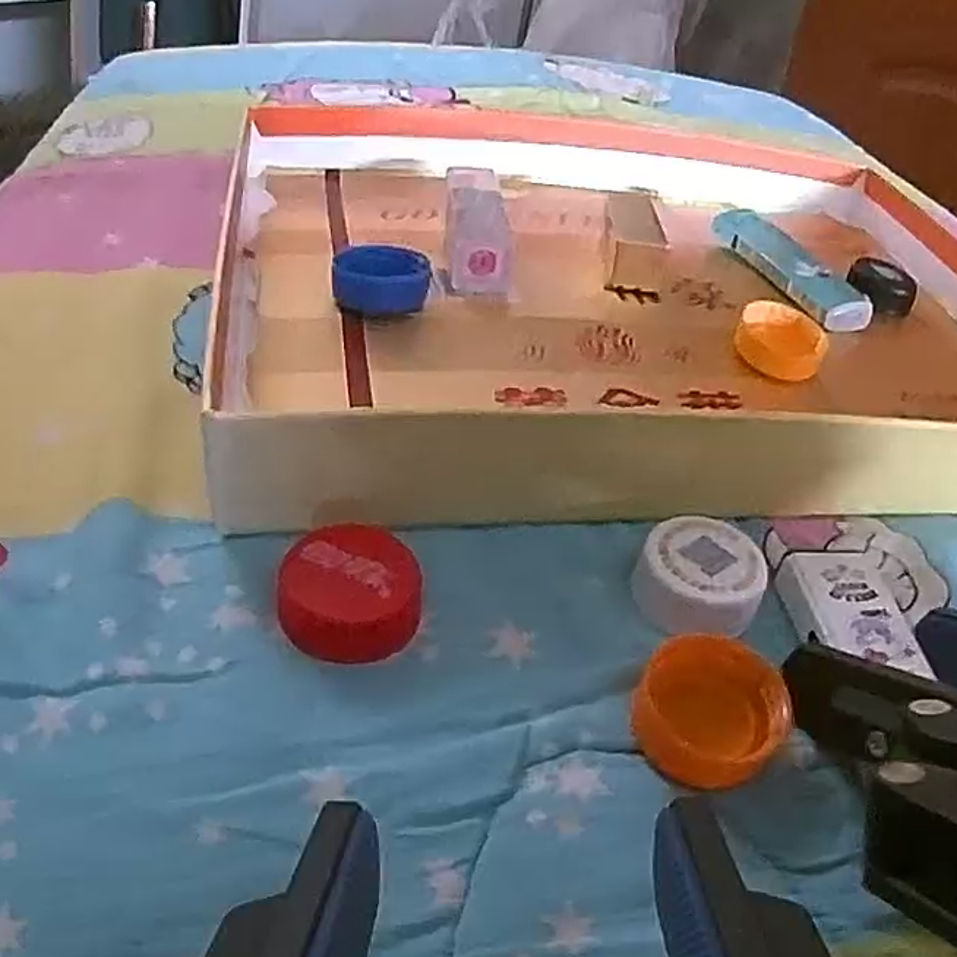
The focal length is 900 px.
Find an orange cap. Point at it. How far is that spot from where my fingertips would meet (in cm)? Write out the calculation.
Where the fingertips would meet: pixel (522, 827), depth: about 13.1 cm
Orange cap: pixel (706, 708), depth: about 17.3 cm
Ahead = object depth - fingertip depth = 17.3 - 13.1 = 4.2 cm
Right of the fingertips: about 3.6 cm
Down from the fingertips: about -1.2 cm
Total distance = sqrt(ahead^2 + right^2 + down^2) = sqrt(4.2^2 + 3.6^2 + (-1.2)^2) = 5.7 cm
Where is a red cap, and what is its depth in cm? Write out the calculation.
Pixel: (348, 583)
Opposite edges: (277, 594), (422, 594)
Span in pixels = 422 - 277 = 145 px
Real span: about 2.9 cm
Distance from the camera = focal length * real span / span in pixels = 900 * 2.9 / 145 = 18.0 cm
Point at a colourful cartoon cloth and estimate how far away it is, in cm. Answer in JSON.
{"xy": [15, 735], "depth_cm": 14.8}
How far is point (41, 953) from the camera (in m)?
0.121
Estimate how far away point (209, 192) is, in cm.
32.8
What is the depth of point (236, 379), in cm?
22.4
